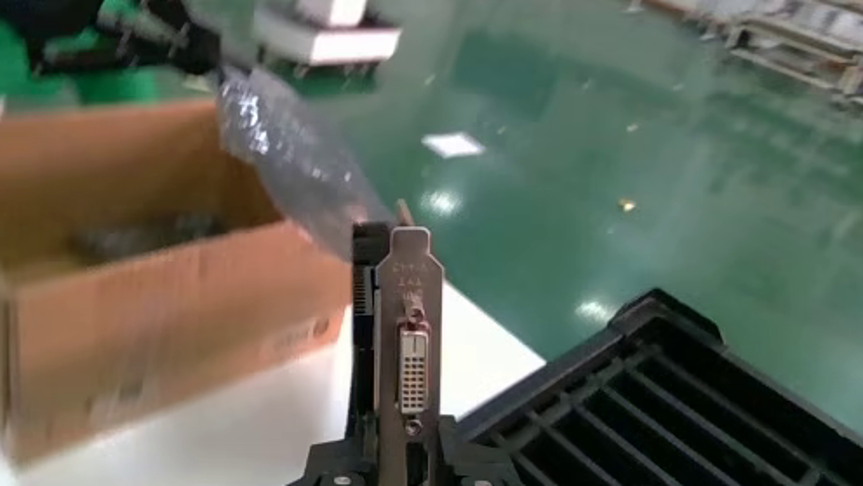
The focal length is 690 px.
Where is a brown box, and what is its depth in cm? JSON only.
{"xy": [77, 347], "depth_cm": 47.0}
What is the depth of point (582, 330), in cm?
206.4
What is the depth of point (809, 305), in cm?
252.9
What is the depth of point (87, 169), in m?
0.67
